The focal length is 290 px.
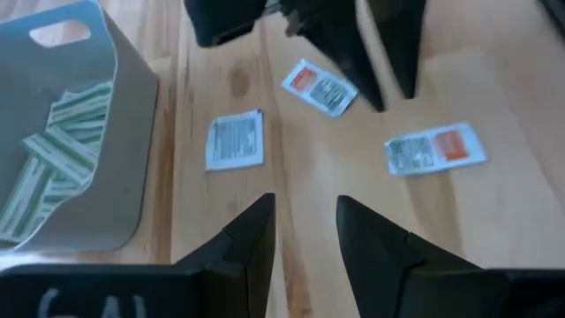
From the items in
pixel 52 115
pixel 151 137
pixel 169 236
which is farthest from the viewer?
pixel 52 115

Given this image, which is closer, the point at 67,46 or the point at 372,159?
the point at 372,159

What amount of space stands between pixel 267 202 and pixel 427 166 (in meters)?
0.149

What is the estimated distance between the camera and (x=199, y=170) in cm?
24.1

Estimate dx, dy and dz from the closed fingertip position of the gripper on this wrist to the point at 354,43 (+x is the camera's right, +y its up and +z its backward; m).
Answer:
(0.029, 0.085, -0.050)

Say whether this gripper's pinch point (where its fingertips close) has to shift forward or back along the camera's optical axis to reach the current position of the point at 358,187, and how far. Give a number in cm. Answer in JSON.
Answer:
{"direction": "forward", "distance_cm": 9.6}

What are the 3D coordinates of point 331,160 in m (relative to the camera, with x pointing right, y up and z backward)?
(0.036, 0.001, -0.218)

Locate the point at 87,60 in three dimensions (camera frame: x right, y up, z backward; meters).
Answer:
(-0.196, 0.101, -0.282)

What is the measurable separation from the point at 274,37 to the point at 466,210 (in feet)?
0.717

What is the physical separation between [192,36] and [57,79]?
0.148 metres

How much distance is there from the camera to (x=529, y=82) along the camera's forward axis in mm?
205

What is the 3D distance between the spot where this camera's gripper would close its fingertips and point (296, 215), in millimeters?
101

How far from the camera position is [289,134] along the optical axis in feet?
0.769

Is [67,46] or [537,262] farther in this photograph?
[67,46]

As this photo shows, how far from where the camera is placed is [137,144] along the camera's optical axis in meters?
0.242

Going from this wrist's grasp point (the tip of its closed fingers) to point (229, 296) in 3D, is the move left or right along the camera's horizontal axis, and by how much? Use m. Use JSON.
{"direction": "left", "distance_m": 0.018}

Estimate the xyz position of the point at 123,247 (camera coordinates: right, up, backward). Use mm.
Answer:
(-132, -70, -232)

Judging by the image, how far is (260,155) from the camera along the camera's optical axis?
0.233 metres

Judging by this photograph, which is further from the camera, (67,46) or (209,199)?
(67,46)

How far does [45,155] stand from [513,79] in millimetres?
396

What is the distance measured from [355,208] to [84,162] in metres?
0.263

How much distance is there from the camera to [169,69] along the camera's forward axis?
0.963ft

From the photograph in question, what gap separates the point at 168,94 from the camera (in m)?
0.281

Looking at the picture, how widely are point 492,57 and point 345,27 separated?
0.142 m

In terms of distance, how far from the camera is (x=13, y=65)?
272 millimetres

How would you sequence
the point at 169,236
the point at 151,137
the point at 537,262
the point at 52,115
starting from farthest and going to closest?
the point at 52,115 → the point at 151,137 → the point at 169,236 → the point at 537,262

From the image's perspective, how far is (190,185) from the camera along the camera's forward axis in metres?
0.239
